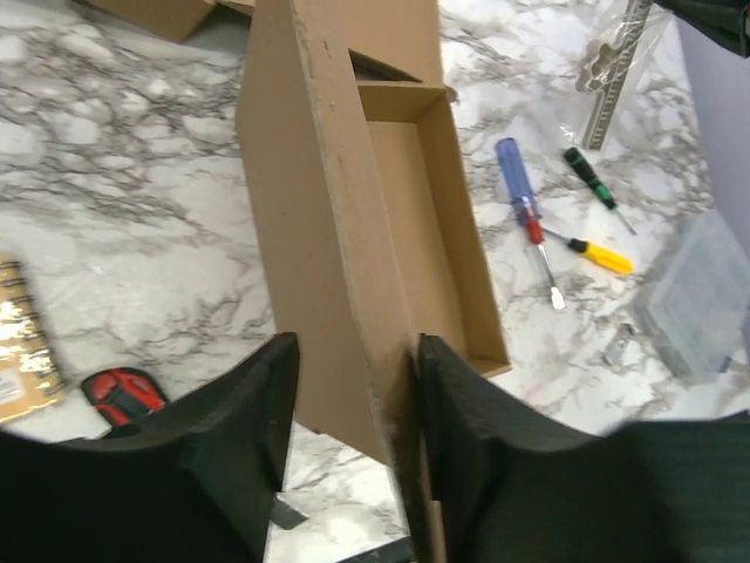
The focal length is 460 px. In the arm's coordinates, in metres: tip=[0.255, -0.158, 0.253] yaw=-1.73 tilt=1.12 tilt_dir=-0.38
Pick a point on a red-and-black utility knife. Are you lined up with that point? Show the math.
Red-and-black utility knife: pixel (123, 393)
Going straight down, the gripper lands at: (358, 345)
Error right in the picture ≈ -0.081 m
Error up in the picture ≈ -0.020 m
Picture right, in the arm's axes = (cos(yaw), sin(yaw)) = (cos(-1.73), sin(-1.73)) = (-0.159, -0.987)
Picture up, in the arm's axes = (-sin(yaw), cos(yaw)) = (0.987, -0.159)
Move = error right × picture right + error up × picture up = -0.081 × (-0.159, -0.987) + (-0.020) × (0.987, -0.159) = (-0.007, 0.083) m
Goal = tip + move = (0.255, -0.158) + (-0.007, 0.083) = (0.248, -0.075) m
Length of the move = √((-0.007)² + 0.083²) = 0.083 m
Lined up (within 0.02 m)? 0.083 ≥ 0.02, so no
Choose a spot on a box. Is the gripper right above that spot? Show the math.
Box: pixel (373, 255)
Going straight down, the gripper lands at: (358, 345)
Error right in the picture ≈ -0.003 m
Error up in the picture ≈ 0.026 m
Picture right, in the arm's axes = (cos(yaw), sin(yaw)) = (cos(-1.73), sin(-1.73)) = (-0.159, -0.987)
Picture up, in the arm's axes = (-sin(yaw), cos(yaw)) = (0.987, -0.159)
Move = error right × picture right + error up × picture up = -0.003 × (-0.159, -0.987) + 0.026 × (0.987, -0.159) = (0.026, -0.001) m
Goal = tip + move = (0.255, -0.158) + (0.026, -0.001) = (0.281, -0.159) m
Length of the move = √(0.026² + (-0.001)²) = 0.026 m
Lined up (within 0.02 m)? 0.026 ≥ 0.02, so no
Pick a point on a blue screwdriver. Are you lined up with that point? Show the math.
Blue screwdriver: pixel (509, 155)
Going straight down, the gripper lands at: (358, 345)
Error right in the picture ≈ 0.268 m
Error up in the picture ≈ 0.230 m
Picture right, in the arm's axes = (cos(yaw), sin(yaw)) = (cos(-1.73), sin(-1.73)) = (-0.159, -0.987)
Picture up, in the arm's axes = (-sin(yaw), cos(yaw)) = (0.987, -0.159)
Move = error right × picture right + error up × picture up = 0.268 × (-0.159, -0.987) + 0.230 × (0.987, -0.159) = (0.184, -0.301) m
Goal = tip + move = (0.255, -0.158) + (0.184, -0.301) = (0.439, -0.459) m
Length of the move = √(0.184² + (-0.301)²) = 0.353 m
Lined up (within 0.02 m)? 0.353 ≥ 0.02, so no
